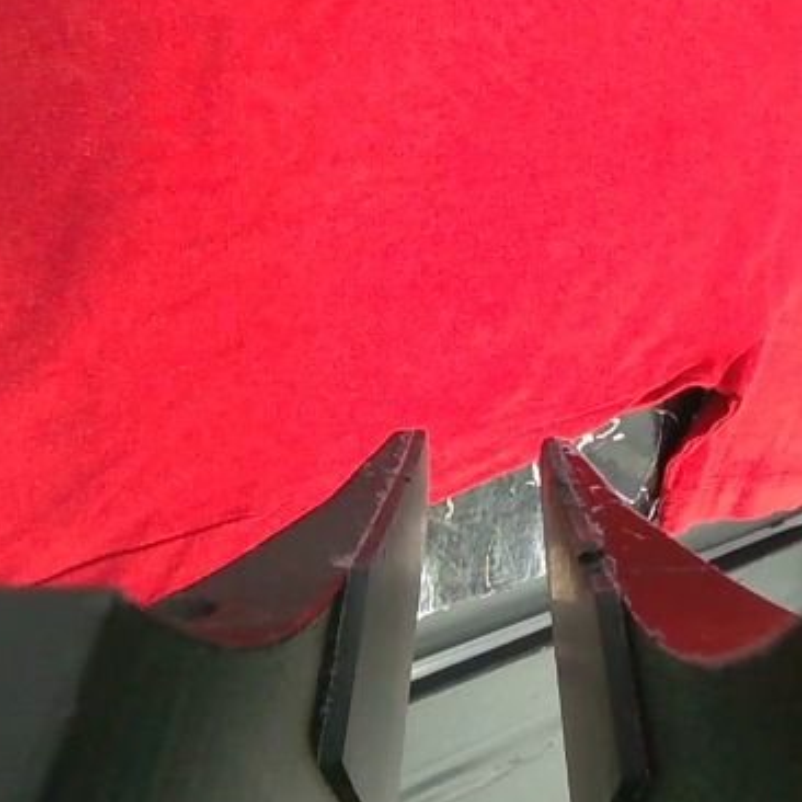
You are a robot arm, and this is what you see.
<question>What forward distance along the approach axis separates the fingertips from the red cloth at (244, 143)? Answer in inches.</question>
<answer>Approximately 4.5 in</answer>
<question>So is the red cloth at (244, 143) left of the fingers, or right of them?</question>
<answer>Left</answer>
